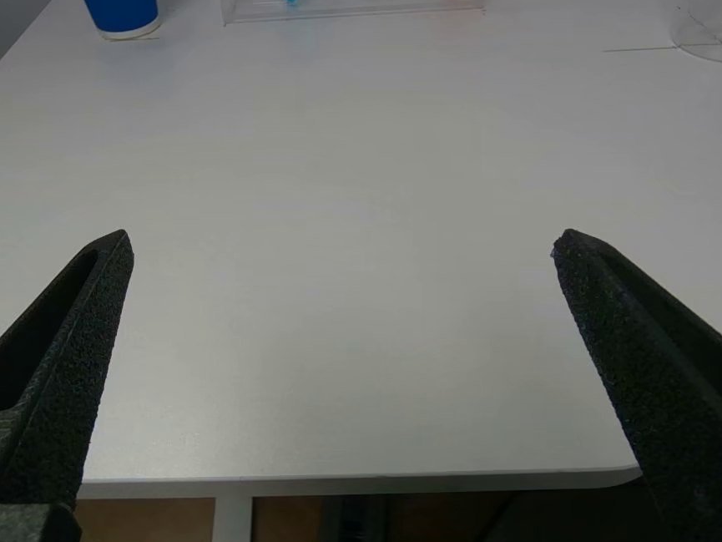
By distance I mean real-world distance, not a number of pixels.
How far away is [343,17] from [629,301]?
0.464m

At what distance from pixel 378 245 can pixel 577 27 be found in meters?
0.315

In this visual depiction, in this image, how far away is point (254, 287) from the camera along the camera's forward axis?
26.8cm

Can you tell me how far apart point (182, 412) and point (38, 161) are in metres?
0.230

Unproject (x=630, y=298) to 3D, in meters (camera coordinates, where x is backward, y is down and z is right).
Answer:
(-0.101, 0.005, 0.047)

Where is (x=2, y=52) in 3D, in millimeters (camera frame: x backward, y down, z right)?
(-662, -293, -480)

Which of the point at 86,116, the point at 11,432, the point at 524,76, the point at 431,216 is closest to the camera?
the point at 11,432

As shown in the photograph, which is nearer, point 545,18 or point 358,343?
point 358,343

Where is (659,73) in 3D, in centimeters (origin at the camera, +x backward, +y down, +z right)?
(-41.7, -14.6, 21.8)

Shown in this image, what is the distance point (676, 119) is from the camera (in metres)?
0.373

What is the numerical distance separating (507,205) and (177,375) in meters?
0.201

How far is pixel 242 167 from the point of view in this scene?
0.337m

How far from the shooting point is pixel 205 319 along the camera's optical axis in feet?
0.833

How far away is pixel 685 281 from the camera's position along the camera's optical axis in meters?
0.276

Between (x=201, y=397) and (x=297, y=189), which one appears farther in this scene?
(x=297, y=189)

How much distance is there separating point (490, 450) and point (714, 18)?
424mm

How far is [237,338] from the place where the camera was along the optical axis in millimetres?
247

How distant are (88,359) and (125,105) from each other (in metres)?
0.357

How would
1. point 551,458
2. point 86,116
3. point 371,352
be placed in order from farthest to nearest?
point 86,116 → point 371,352 → point 551,458

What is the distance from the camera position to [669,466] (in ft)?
0.284

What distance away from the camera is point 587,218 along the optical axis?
0.306m

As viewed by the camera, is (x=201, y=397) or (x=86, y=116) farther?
(x=86, y=116)

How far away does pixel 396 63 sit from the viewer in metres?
0.431
